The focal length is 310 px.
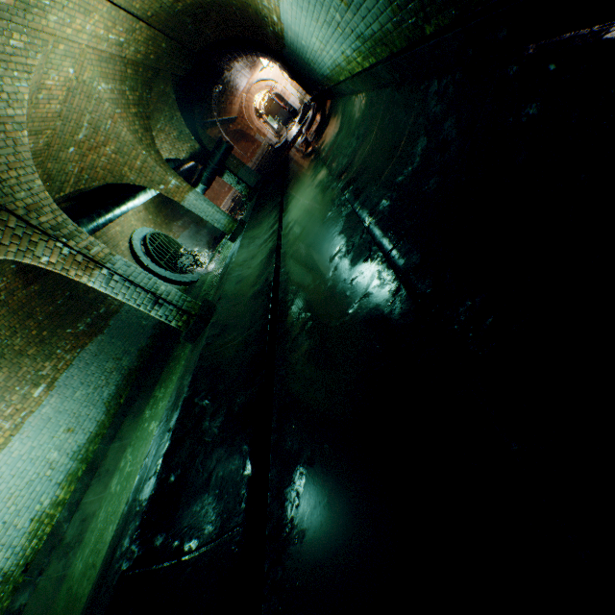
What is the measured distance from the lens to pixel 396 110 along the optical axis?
3459mm

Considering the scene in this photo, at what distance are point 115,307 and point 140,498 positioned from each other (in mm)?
9333

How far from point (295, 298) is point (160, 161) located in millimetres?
7364

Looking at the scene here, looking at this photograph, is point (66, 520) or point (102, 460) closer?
point (66, 520)

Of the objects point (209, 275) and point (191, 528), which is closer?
point (191, 528)

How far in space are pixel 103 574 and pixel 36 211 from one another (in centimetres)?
459

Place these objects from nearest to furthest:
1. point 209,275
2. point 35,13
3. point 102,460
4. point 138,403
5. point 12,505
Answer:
1. point 35,13
2. point 12,505
3. point 102,460
4. point 138,403
5. point 209,275

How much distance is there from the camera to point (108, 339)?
9664 mm

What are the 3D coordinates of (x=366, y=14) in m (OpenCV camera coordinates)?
(0.61, -3.01, 3.16)

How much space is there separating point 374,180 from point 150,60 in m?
8.29

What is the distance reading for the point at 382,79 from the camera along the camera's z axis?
4.06 m

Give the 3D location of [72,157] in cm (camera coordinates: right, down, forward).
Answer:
(-550, -352, 720)

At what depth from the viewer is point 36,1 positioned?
421 centimetres

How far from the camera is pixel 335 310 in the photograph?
289 cm

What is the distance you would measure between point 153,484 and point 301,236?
13.3 ft

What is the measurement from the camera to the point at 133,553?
8.11ft

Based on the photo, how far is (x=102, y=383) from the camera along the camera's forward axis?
861 cm

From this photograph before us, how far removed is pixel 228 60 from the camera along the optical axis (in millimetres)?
14531

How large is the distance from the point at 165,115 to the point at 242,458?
12.7 meters

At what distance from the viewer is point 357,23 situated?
3.51 meters

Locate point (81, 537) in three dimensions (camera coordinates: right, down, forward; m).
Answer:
(-4.21, 4.28, 5.72)

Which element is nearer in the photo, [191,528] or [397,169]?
[191,528]

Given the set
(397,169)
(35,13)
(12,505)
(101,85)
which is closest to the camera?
(397,169)
